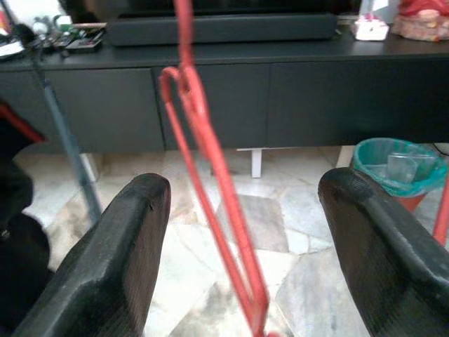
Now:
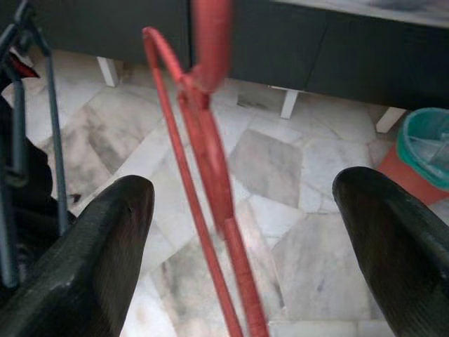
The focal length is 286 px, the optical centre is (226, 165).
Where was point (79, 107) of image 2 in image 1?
[63, 204]
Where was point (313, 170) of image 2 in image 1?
[294, 216]
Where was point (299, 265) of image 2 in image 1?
[305, 306]
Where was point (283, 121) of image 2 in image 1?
[255, 180]
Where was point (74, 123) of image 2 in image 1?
[59, 220]
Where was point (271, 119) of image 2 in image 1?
[245, 180]
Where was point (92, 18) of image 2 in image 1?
[74, 121]
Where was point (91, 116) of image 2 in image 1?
[75, 210]
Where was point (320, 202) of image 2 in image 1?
[308, 242]
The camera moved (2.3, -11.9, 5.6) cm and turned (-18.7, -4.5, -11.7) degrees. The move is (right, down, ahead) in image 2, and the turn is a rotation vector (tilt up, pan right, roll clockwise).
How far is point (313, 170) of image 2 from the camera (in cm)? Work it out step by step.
In image 1: (294, 216)
Lens distortion: small
Without the rotation = (294, 216) rotated by (18.7, 4.5, 11.7) degrees = (315, 138)
Shift in y = 138 − 170 = -32 px
Pixels from centre = 138 − 165 = -27 px
Depth = (focal length × move down − pixels from centre × move ahead) ÷ shift = (286 × (-11.9) − (-27) × 5.6) ÷ (-32) = (-3403.4 − (-151.2)) ÷ (-32) = -3252.2 ÷ (-32) = 101.6 cm
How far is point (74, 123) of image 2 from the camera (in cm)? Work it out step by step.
In image 1: (59, 220)
Lens distortion: small
Without the rotation = (59, 220) rotated by (18.7, 4.5, 11.7) degrees = (88, 94)
Shift in y = 94 − 123 = -29 px
Pixels from centre = 94 − 165 = -71 px
Depth = (focal length × move down − pixels from centre × move ahead) ÷ shift = (286 × (-11.9) − (-71) × 5.6) ÷ (-29) = (-3403.4 − (-397.6)) ÷ (-29) = -3005.8 ÷ (-29) = 103.6 cm
